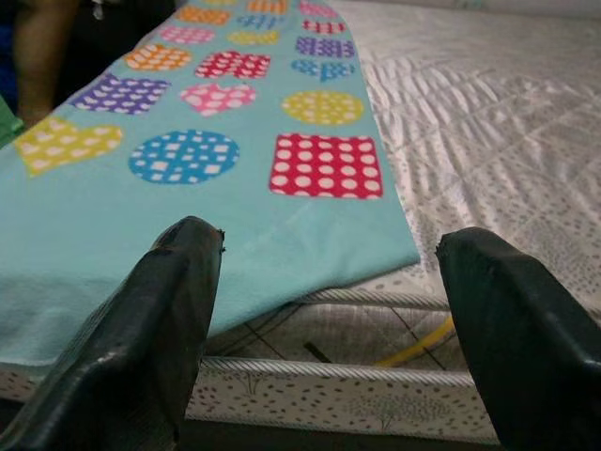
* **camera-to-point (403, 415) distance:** 39.6 cm.
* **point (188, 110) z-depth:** 58.9 cm.
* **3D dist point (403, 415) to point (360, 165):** 29.3 cm.
